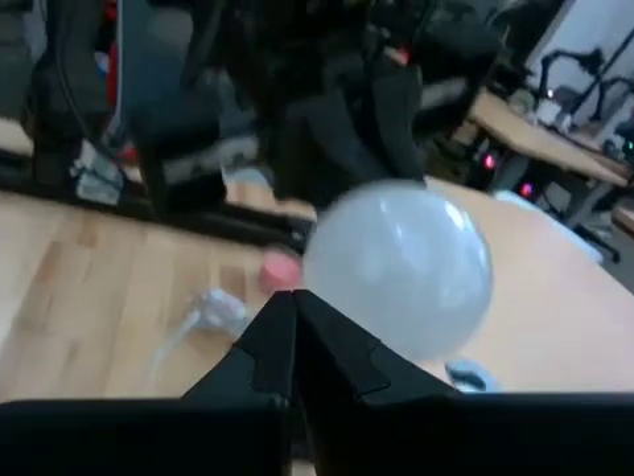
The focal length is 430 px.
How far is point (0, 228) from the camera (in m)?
0.485
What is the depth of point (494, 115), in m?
2.622
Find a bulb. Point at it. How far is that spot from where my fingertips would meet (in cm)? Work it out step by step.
Where the fingertips would meet: pixel (302, 309), depth ≈ 10.9 cm
Bulb: pixel (398, 269), depth ≈ 13.0 cm
Forward = object depth - fingertip depth = 13.0 - 10.9 = 2.1 cm
Right of the fingertips ≈ 3.1 cm
Down from the fingertips ≈ -0.9 cm
Straight-line distance = sqrt(forward^2 + right^2 + down^2) = sqrt(2.1^2 + 3.1^2 + (-0.9)^2) = 3.9 cm
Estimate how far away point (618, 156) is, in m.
2.604
